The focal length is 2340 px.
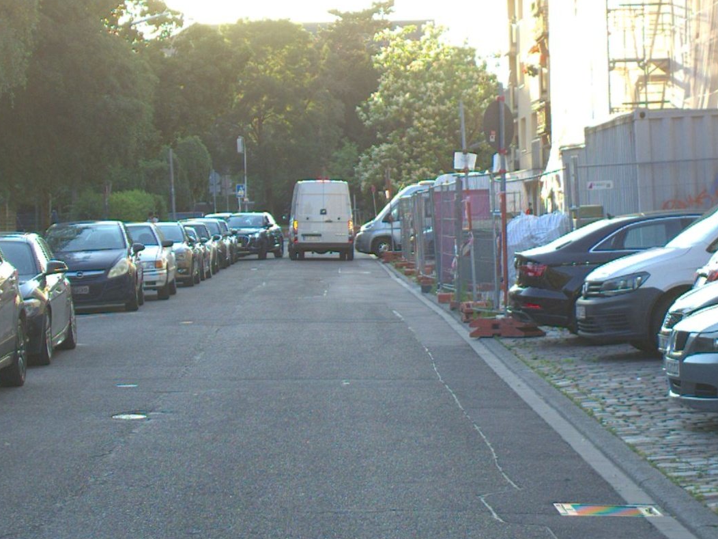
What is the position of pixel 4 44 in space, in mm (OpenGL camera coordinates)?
(-6926, 4359, -45478)

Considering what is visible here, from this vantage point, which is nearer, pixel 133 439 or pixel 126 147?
pixel 133 439

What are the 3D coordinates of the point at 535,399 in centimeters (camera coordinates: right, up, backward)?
(150, -110, -1994)

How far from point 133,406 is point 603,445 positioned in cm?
453

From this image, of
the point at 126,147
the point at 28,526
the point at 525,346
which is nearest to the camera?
the point at 28,526

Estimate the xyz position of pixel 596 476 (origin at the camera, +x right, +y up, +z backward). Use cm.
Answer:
(145, -125, -1432)

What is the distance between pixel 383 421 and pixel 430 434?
3.03 ft

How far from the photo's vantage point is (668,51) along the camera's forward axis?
48.2m

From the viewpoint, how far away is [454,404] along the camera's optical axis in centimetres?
1939

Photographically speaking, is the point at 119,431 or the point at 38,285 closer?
the point at 119,431

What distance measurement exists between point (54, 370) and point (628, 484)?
35.6 feet

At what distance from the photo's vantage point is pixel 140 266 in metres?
36.8

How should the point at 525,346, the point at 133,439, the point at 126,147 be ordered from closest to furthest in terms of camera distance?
the point at 133,439 < the point at 525,346 < the point at 126,147

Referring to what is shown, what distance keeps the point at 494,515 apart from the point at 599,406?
6.35 meters

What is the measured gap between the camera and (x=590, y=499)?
13151 mm

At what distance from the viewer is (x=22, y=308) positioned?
2008 centimetres

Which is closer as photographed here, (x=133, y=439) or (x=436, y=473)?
(x=436, y=473)

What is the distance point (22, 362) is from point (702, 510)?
30.0ft

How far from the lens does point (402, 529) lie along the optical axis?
11.7 m

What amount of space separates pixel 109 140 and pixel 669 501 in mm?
49563

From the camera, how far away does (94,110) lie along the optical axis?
61.0 meters

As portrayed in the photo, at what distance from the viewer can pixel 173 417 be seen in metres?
18.5

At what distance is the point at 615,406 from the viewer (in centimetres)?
1859
